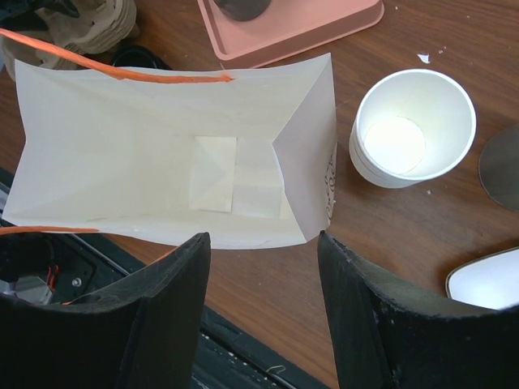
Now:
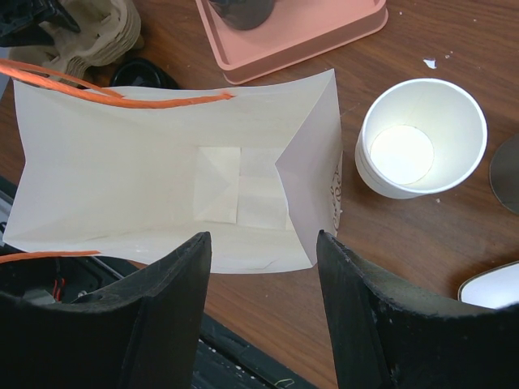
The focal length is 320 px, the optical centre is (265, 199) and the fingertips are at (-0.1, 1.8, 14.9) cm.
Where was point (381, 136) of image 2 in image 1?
[375, 126]
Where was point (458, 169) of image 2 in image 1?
[448, 158]
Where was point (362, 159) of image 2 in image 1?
[356, 147]
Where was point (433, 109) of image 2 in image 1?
[425, 99]
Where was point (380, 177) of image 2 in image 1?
[374, 164]
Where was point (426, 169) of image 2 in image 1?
[417, 160]
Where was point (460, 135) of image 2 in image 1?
[450, 125]
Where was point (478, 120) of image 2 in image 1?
[468, 110]
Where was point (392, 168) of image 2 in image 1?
[385, 157]
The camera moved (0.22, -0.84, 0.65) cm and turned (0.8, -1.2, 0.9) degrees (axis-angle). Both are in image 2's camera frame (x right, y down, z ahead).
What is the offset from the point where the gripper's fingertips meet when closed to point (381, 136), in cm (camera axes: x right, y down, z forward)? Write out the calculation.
In image 1: (375, 126)
Lens distortion: small
With the camera's turn undone = (375, 126) rotated by (-0.8, 1.2, -0.9) degrees = (381, 128)
Parallax in y = 128 - 136 = -8 px, too small to triangulate
Depth by eye ≈ 25.9 cm
Right of the camera = (x - centre x) · depth / focal length = (381 - 265) · 25.9 / 320 = 9.4 cm
Down from the camera = (y - centre y) · depth / focal length = (136 - 199) · 25.9 / 320 = -5.1 cm
From the fingertips = (right, down, depth) - fingertips = (9.4, -5.1, 25.9) - (-0.1, 1.8, 14.9) = (9.5, -6.9, 11.0) cm
If I closed now, would that point be between the fingertips? no
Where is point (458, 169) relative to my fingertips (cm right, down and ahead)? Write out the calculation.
In image 1: (448, 158)
Lens distortion: small
With the camera's turn undone = (448, 158) rotated by (-0.8, 1.2, -0.9) degrees = (456, 159)
Parallax in y = 159 - 169 = -10 px
Pixels from centre = 159 - 199 = -40 px
Depth = (focal length · move down - pixels from centre · move ahead) / parallax = (320 · (-0.84) - (-40) · 0.65) / (-10) = (-268.8 - (-26)) / (-10) = -242.8 / (-10) = 24.3 cm
Right of the camera = (x - centre x) · depth / focal length = (458 - 265) · 24.3 / 320 = 14.7 cm
Down from the camera = (y - centre y) · depth / focal length = (169 - 199) · 24.3 / 320 = -2.3 cm
From the fingertips = (right, down, depth) - fingertips = (14.7, -2.3, 24.3) - (-0.1, 1.8, 14.9) = (14.8, -4.1, 9.4) cm
If I closed now, would that point be between the fingertips? no
